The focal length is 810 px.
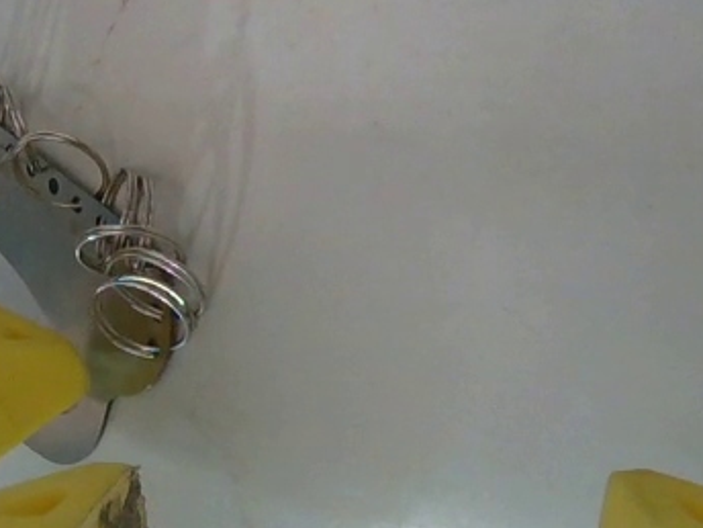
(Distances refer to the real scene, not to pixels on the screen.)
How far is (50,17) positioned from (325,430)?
4.84 inches

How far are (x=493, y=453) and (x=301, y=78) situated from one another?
7.8 centimetres

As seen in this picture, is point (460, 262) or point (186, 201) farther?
point (186, 201)

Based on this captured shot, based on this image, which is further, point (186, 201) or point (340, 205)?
point (186, 201)

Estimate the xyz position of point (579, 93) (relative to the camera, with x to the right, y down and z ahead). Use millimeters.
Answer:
(36, -27, 124)

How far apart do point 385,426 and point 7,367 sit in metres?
0.08

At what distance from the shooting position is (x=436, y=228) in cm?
14.2

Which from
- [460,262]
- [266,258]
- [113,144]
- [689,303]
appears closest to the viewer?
[689,303]

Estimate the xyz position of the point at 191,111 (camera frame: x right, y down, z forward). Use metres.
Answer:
(-0.035, -0.033, 0.173)

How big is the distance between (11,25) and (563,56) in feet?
0.49

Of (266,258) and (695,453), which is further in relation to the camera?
(266,258)

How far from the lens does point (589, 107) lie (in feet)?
0.41

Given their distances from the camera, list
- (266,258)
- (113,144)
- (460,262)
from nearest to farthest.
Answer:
(460,262) → (266,258) → (113,144)

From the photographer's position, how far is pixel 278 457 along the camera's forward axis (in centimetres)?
17.2

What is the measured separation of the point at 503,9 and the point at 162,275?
3.83 inches

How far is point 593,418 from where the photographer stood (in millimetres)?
130

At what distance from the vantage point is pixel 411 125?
14.2cm

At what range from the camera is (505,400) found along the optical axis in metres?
0.14

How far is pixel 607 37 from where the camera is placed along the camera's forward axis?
0.12 meters

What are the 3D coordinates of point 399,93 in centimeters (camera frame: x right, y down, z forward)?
(0.9, -3.1, 14.3)

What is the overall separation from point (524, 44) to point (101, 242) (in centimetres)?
11.4

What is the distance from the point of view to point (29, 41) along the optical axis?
203mm

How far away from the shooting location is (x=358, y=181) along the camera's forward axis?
5.93 inches
